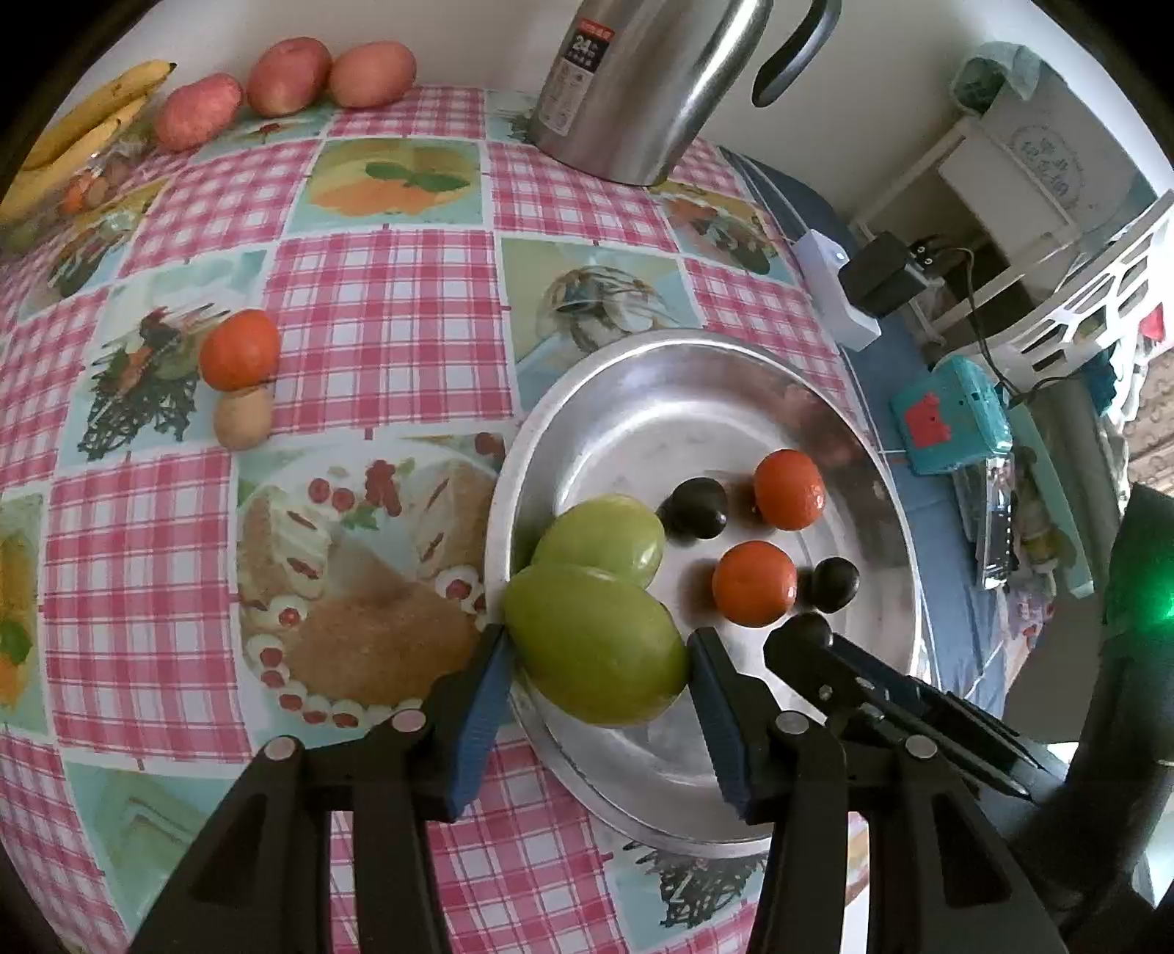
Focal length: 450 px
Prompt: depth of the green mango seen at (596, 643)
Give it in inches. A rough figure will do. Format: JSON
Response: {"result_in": 4}

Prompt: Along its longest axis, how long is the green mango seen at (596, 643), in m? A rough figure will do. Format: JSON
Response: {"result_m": 0.05}

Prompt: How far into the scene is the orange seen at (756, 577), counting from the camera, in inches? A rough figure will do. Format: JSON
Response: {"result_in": 7}

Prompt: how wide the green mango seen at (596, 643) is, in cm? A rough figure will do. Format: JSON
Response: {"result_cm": 4}

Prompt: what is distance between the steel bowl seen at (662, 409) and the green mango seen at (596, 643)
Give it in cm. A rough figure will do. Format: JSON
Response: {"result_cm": 14}

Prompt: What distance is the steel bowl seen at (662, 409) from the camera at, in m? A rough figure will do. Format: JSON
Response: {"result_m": 0.21}

